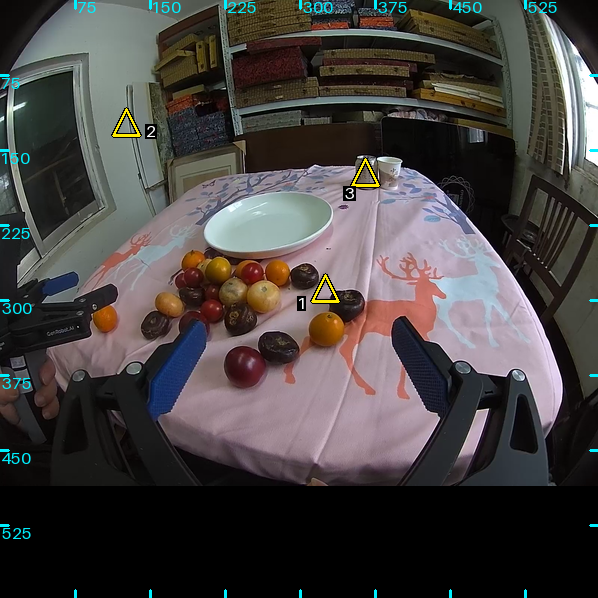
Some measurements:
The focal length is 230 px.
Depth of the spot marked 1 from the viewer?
I'd estimate 31.1 centimetres.

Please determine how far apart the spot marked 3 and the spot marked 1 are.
My estimate is 41.8 centimetres.

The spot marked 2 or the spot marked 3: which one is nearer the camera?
Should be the spot marked 3.

